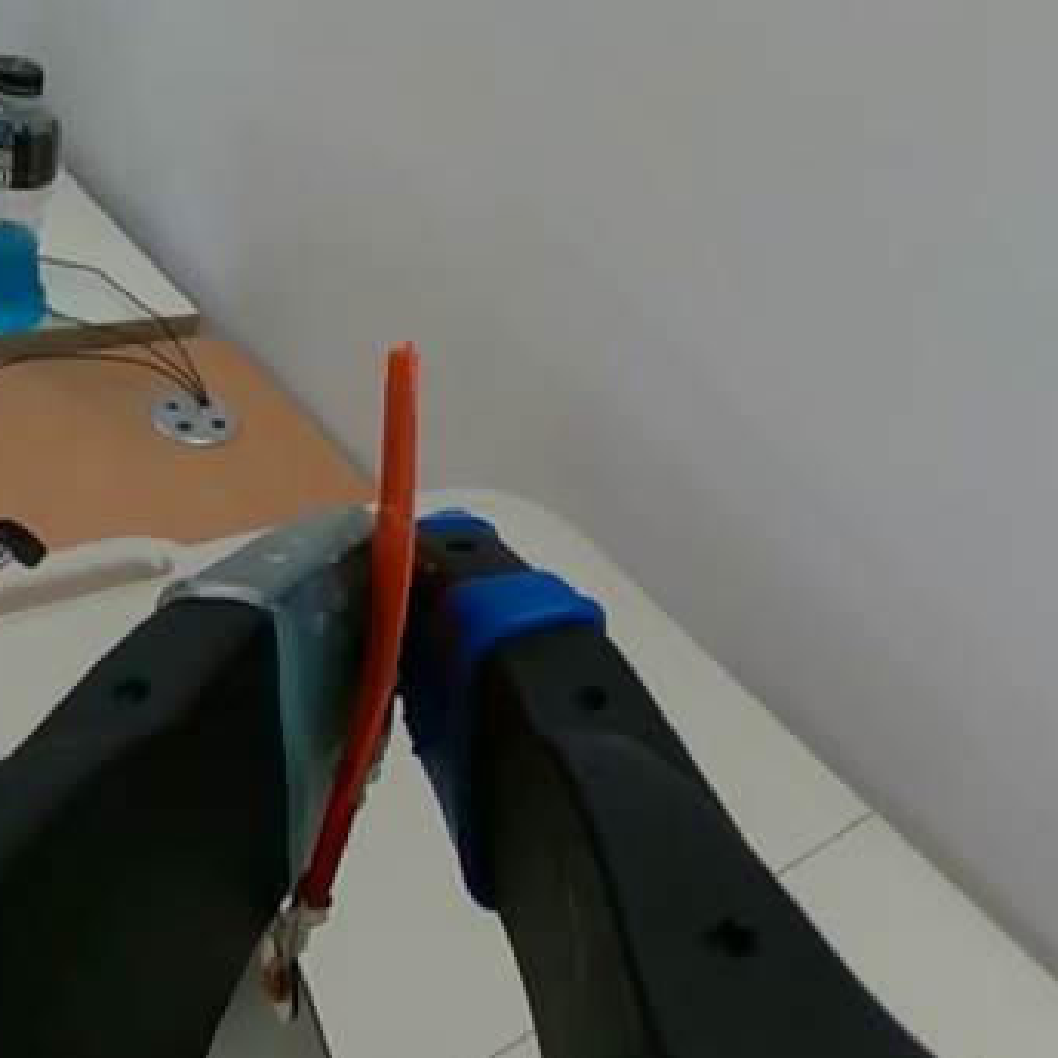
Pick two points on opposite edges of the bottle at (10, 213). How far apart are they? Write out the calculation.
True span ≈ 22.3 cm
Edge pixels: (6, 331), (16, 60)
Span in pixels = √((16 − 6)² + (331 − 60)²) = 271 px
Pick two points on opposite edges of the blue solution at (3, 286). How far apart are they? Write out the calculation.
True span ≈ 9.0 cm
Edge pixels: (3, 222), (3, 330)
Span in pixels = 330 − 222 = 108 px
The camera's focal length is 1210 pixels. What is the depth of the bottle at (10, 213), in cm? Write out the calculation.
Depth = focal length × true span / span in pixels = 1210 × 22.3 / 271 = 99.6 cm
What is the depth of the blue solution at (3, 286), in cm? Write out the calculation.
Depth = focal length × true span / span in pixels = 1210 × 9.0 / 108 = 100.8 cm
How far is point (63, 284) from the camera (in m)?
1.095
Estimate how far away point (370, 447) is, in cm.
102.0
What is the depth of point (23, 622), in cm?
49.6
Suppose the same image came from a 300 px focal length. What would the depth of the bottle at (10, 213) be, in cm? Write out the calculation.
Depth = focal length × true span / span in pixels = 300 × 22.3 / 271 = 24.7 cm
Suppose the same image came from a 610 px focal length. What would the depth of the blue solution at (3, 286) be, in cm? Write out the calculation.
Depth = focal length × true span / span in pixels = 610 × 9.0 / 108 = 50.8 cm
